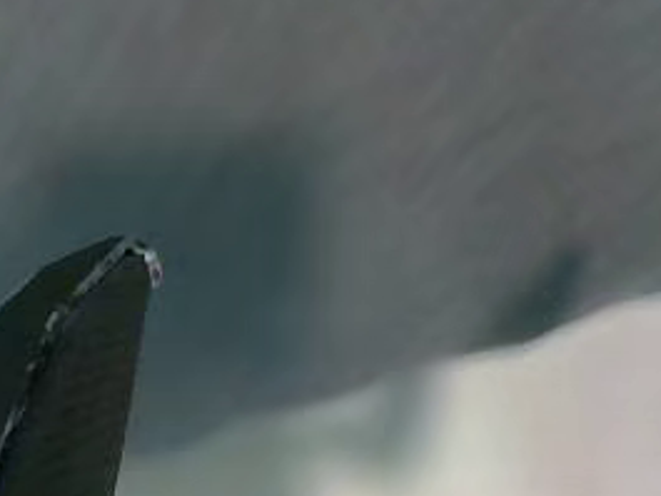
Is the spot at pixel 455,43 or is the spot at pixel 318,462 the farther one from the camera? the spot at pixel 318,462
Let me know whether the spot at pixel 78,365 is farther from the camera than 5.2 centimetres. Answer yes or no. yes
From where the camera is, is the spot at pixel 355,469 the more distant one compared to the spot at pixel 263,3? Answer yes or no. yes
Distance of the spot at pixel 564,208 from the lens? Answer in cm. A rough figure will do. 16 centimetres
